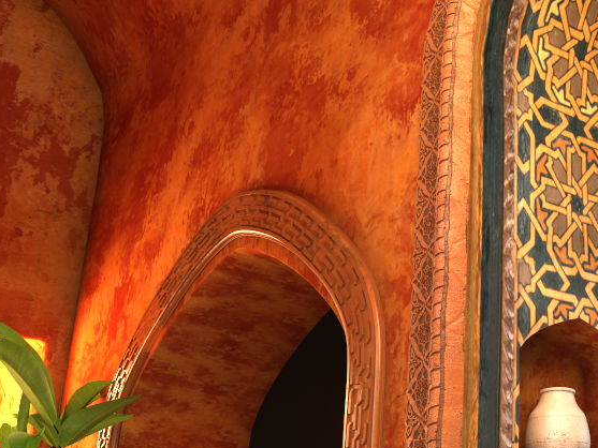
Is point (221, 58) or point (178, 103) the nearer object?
point (221, 58)

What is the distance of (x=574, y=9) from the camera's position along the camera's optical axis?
3697 mm

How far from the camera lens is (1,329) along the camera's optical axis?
566 cm

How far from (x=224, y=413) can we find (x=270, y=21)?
2.42 metres

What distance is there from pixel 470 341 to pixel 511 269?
13.8 inches

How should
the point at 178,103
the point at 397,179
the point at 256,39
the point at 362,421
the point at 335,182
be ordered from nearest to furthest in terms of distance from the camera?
the point at 362,421
the point at 397,179
the point at 335,182
the point at 256,39
the point at 178,103

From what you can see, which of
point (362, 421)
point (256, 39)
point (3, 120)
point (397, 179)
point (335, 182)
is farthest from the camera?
point (3, 120)

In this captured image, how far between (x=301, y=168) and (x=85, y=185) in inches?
128

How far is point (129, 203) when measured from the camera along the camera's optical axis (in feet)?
21.6

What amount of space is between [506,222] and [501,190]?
4.9 inches

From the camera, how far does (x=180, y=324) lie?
544cm

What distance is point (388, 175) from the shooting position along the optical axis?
377 cm

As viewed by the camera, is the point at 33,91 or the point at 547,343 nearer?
the point at 547,343

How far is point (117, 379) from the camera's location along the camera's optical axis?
583cm

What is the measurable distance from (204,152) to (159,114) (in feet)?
3.26

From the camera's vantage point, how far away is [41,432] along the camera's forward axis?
5.18 metres

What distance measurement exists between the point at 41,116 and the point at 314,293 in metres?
2.96

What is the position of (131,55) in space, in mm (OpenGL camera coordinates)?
(-1161, 1200, -7047)

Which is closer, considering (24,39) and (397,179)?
(397,179)

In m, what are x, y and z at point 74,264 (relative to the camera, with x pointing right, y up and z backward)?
(-1.55, -0.30, -7.14)

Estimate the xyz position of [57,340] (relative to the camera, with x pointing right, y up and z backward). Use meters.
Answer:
(-1.61, -0.82, -6.94)

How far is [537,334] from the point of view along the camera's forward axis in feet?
11.9

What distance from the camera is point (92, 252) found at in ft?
23.1
